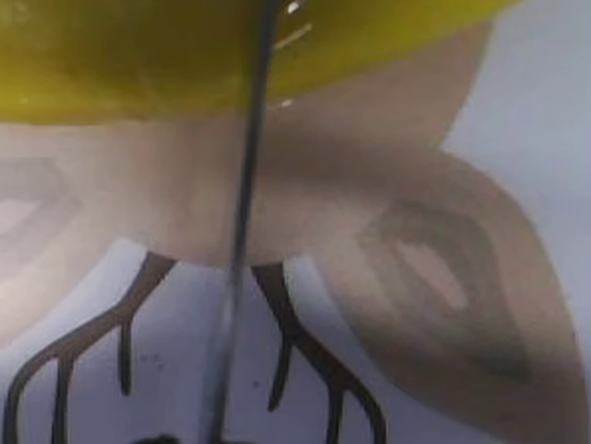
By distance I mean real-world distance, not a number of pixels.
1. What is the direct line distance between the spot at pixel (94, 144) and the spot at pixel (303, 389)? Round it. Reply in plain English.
Best guess: 6 cm.
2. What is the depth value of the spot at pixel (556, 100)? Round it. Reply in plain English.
Its depth is about 18 cm.
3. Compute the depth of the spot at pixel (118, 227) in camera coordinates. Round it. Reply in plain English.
About 17 cm.
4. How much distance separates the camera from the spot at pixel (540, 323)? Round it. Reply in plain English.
18 cm or so.
